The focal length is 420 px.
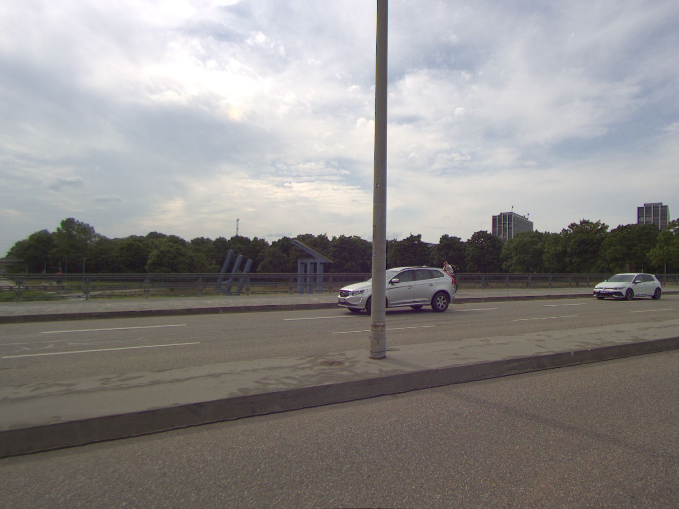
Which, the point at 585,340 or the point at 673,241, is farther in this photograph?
the point at 673,241

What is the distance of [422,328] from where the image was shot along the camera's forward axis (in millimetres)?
9220

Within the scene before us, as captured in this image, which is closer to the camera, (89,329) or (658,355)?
(658,355)

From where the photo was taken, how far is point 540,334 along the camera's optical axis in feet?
21.7

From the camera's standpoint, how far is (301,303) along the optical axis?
16957mm

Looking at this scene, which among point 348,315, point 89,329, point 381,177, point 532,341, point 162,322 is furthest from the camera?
point 348,315

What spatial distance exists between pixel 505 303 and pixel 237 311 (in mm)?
11002

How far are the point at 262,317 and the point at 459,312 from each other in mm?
6311

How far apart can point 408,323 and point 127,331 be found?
637 cm

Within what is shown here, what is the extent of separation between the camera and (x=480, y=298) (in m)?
20.7

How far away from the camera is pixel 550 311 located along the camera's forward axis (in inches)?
533

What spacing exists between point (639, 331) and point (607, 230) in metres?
80.7

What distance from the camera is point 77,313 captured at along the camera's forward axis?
1364 cm

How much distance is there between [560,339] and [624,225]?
81.4 metres

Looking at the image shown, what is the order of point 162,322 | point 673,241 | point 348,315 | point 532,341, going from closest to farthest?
point 532,341 → point 162,322 → point 348,315 → point 673,241

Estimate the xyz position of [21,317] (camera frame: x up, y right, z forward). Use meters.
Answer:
(-1.72, -8.94, 12.37)

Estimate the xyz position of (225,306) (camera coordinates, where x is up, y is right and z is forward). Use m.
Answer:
(-1.83, -4.21, 15.76)

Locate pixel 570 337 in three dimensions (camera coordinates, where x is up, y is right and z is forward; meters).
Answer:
(-1.28, 3.70, 6.46)

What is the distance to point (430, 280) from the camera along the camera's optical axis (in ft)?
50.7

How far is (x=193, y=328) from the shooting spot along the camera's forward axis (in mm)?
9681

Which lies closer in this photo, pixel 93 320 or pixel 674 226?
pixel 93 320

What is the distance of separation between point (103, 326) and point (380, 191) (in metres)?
8.10

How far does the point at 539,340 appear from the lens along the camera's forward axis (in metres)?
6.09
